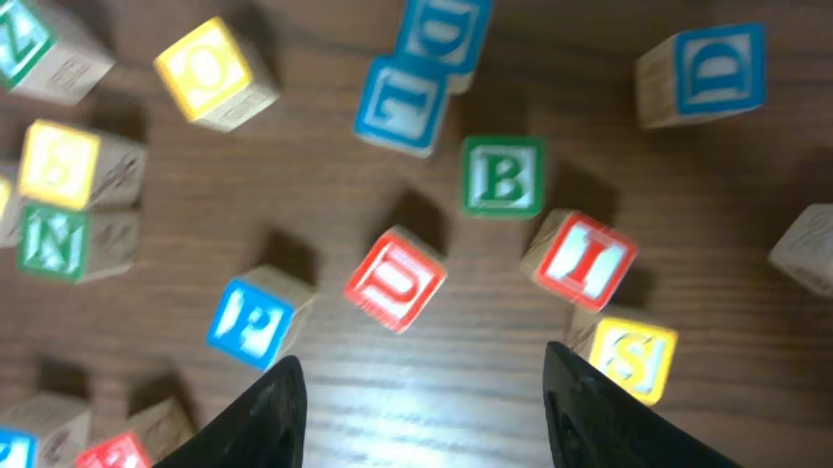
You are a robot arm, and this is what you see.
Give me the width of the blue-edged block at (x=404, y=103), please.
Maybe 32 mm.
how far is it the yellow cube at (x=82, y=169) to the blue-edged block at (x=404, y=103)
I get 136 mm.
